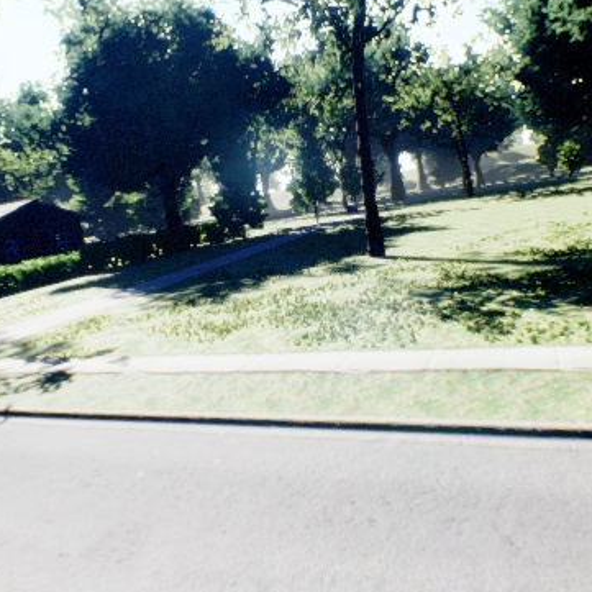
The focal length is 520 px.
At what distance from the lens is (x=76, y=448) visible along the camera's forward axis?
366 inches

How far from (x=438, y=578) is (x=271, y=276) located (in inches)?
817

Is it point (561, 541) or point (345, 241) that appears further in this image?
point (345, 241)

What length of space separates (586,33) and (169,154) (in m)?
42.1

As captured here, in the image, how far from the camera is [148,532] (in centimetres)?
655

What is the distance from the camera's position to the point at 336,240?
125ft

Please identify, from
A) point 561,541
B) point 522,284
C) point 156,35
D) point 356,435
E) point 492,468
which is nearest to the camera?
point 561,541

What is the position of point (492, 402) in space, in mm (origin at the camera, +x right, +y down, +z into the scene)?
(2976, 1564, 8107)

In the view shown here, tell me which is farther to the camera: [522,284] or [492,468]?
[522,284]

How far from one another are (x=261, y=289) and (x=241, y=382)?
452 inches

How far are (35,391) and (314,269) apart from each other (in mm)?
14893

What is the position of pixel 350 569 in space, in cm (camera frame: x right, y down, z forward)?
(53, 259, 538)

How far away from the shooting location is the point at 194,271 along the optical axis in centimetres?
3255

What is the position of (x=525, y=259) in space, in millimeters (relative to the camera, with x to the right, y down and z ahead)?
(8528, -1409, 19289)

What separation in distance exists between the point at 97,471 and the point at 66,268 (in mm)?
35953

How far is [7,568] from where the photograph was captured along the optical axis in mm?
6343

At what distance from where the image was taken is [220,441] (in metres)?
8.62

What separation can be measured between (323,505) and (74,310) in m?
20.8

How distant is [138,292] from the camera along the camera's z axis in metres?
27.0

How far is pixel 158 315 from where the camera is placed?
20.0m

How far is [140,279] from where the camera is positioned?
32798 mm

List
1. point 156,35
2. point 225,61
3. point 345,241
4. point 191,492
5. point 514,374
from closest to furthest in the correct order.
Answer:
point 191,492 → point 514,374 → point 345,241 → point 156,35 → point 225,61
